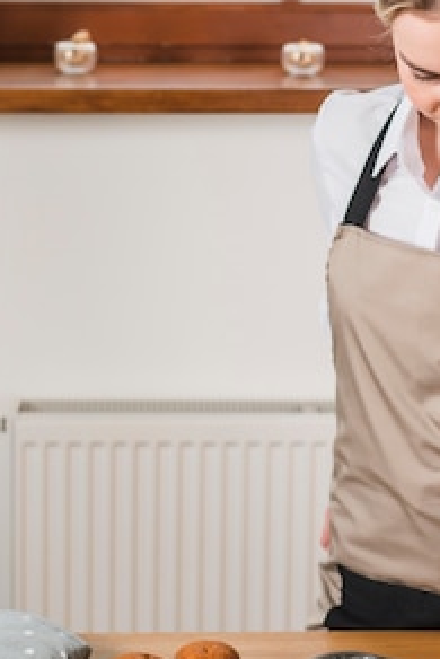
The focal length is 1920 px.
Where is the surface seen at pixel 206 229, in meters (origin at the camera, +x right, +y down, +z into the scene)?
(-0.02, -0.17, 3.26)

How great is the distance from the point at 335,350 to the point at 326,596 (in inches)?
11.8

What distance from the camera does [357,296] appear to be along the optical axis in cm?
221

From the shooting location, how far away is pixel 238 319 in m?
3.30

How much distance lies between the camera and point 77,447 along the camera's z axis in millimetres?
3225

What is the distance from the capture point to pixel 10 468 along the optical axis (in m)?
3.24

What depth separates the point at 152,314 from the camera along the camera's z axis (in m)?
3.29

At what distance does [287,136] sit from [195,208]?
0.65ft

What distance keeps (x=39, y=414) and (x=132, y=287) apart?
263 mm

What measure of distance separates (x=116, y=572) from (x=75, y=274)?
0.50 m

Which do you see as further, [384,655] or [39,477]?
[39,477]

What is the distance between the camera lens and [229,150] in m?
3.23

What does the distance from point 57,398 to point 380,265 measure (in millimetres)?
1243

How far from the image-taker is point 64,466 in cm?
323

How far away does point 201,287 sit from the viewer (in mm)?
3288

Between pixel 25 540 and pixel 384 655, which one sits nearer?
pixel 384 655

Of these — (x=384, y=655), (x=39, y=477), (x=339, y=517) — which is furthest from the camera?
(x=39, y=477)

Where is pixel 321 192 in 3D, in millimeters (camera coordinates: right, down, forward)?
(125, -168, 2358)

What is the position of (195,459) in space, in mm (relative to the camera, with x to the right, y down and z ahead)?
(-41, 215, 3232)

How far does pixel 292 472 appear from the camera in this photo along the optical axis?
3235mm

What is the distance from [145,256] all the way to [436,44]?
4.54ft

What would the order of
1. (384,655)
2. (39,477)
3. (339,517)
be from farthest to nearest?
(39,477) > (339,517) > (384,655)
